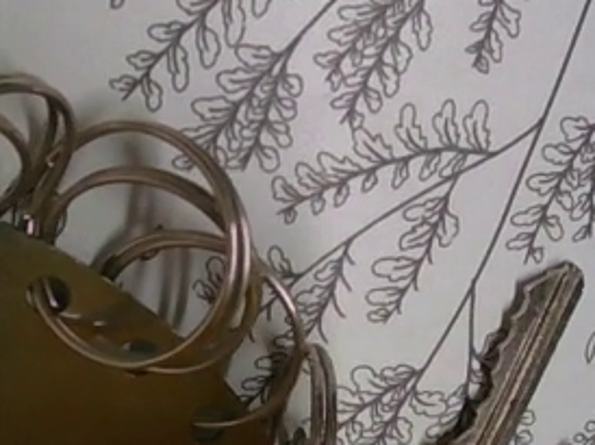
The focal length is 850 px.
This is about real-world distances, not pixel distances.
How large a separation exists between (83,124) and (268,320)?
0.030 m

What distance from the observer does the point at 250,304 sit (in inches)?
3.67

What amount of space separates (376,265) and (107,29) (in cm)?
4.0

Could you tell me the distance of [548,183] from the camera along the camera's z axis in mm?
103

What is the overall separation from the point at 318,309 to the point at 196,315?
0.014 meters

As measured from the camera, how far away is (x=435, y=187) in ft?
0.321

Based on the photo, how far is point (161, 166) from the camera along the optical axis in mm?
87

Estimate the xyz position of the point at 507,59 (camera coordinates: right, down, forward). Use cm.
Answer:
(2.4, -1.8, 9.6)

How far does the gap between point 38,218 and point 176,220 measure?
1.4 centimetres

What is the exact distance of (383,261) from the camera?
0.099 meters

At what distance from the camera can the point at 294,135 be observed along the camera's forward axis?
0.091 meters

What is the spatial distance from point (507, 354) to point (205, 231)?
4.3 centimetres

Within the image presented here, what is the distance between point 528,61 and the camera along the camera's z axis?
0.097 meters

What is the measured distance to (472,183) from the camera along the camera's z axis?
3.91 inches

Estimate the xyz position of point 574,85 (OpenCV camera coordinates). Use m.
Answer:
(0.032, -0.016, 0.099)

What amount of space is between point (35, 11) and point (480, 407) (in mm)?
72

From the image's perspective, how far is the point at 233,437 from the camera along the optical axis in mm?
95

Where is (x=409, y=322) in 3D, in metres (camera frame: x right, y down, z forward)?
(0.013, 0.012, 0.103)
